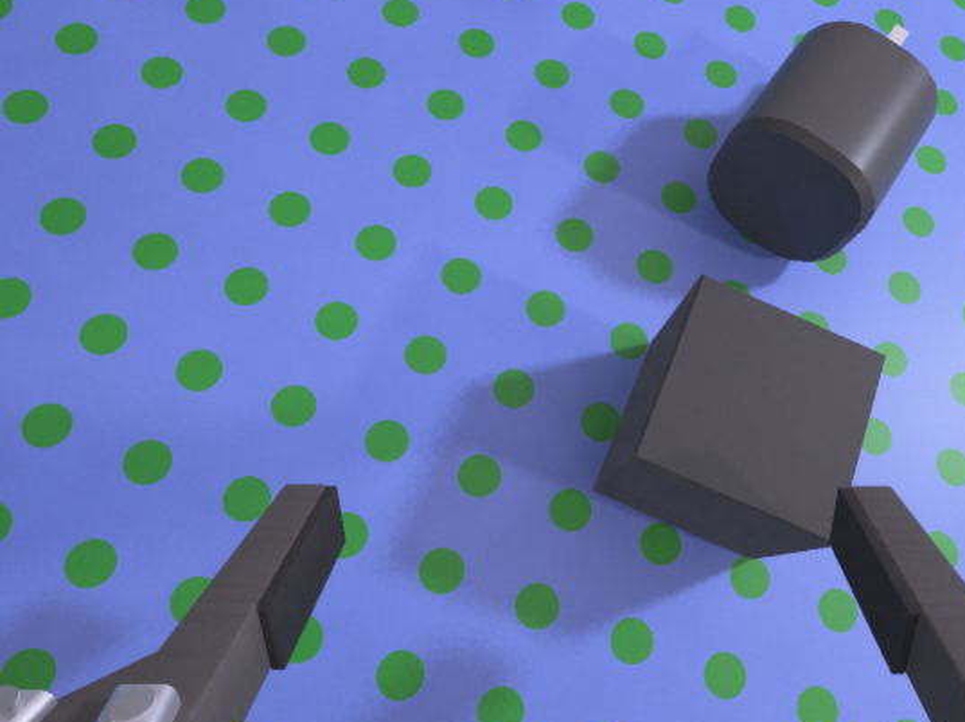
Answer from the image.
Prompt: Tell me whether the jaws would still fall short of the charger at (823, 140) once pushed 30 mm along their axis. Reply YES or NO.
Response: YES

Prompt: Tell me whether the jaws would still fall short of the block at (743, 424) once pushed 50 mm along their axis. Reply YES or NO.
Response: NO

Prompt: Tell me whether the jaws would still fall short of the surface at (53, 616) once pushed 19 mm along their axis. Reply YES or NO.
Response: NO

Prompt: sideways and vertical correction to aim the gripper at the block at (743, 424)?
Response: 30 mm to the right and 7 mm up to line up with the block at (743, 424).

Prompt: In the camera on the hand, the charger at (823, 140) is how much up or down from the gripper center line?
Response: Just 53 mm up.

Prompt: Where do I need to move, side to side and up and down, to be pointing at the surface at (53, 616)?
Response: 106 mm to the left and 32 mm down, roughly.

